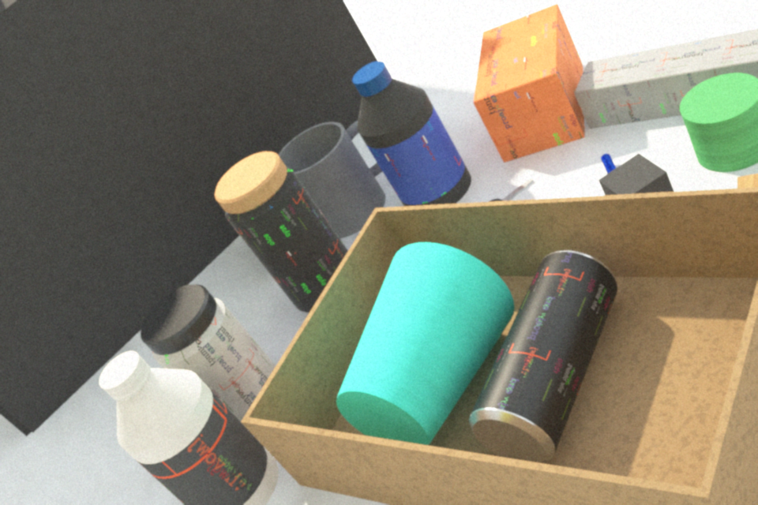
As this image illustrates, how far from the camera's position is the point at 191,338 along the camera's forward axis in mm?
635

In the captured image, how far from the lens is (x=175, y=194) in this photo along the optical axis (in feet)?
2.833

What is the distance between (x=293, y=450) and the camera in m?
0.572

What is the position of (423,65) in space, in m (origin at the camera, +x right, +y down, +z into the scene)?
(0.050, -0.209, 0.995)

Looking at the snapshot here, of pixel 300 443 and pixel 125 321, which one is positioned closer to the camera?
pixel 300 443

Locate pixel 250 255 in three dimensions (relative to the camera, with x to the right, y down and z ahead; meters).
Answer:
(-0.127, 0.003, 0.876)

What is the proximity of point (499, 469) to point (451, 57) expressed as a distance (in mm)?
613

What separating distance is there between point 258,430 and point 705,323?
0.946 feet

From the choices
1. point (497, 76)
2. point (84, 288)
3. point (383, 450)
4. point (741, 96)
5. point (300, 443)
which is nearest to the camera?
point (383, 450)

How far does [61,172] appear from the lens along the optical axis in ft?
2.603

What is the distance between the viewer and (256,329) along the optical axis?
2.557ft

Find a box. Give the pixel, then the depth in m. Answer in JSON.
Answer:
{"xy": [530, 84], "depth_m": 0.723}

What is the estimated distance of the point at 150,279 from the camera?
34.17 inches

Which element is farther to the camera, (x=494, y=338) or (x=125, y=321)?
(x=125, y=321)

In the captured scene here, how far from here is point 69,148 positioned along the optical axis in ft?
2.601

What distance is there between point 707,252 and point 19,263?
0.575 meters

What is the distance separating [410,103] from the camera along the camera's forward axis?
2.376 ft

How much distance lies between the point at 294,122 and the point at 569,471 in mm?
579
